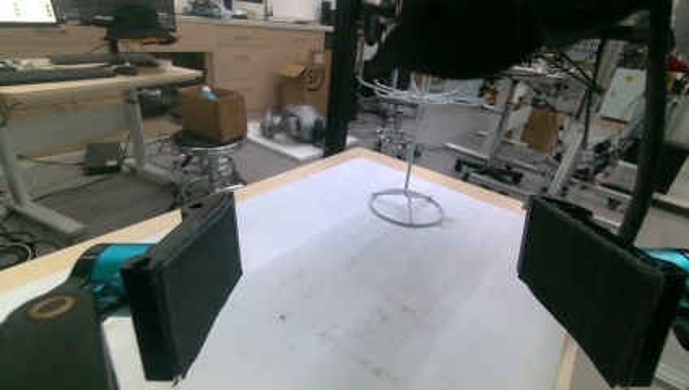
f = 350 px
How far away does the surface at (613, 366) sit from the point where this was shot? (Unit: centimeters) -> 6.6
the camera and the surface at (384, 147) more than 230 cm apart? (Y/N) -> Y
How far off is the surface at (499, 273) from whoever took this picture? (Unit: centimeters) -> 50.8
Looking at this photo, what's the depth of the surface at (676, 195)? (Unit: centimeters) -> 270.7
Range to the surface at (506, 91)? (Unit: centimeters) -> 277.9
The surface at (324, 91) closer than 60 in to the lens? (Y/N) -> N
